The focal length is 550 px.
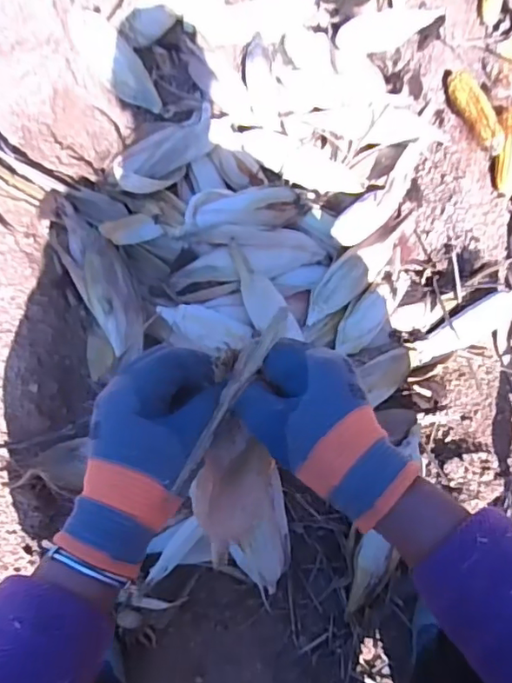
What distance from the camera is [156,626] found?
0.708m

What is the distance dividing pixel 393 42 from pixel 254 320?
65.2 centimetres

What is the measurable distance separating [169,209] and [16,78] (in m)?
0.386

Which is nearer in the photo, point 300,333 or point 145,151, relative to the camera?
point 300,333

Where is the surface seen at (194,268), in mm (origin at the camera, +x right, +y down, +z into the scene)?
(-90, -106, 838)

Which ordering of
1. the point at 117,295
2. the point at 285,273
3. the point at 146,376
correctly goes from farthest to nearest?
the point at 285,273 > the point at 117,295 > the point at 146,376

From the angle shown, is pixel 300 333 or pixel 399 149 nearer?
pixel 300 333

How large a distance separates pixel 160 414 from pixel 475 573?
195mm

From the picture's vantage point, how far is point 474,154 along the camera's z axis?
3.153ft

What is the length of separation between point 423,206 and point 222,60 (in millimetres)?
487

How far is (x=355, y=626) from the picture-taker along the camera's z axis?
0.711m

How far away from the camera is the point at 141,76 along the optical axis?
1.089 metres

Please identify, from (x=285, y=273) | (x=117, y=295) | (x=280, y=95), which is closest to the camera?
(x=117, y=295)

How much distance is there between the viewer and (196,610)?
2.369 ft

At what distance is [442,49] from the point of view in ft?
3.427

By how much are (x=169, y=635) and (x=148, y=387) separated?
1.758 ft

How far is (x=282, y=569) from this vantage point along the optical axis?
71.5 centimetres

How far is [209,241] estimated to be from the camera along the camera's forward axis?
842mm

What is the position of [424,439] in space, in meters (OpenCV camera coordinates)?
(0.253, 0.147, 0.797)

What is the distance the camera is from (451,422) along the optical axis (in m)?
0.785

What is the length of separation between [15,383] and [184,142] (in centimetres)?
47.6

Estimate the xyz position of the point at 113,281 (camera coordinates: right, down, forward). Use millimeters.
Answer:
(-198, -82, 800)
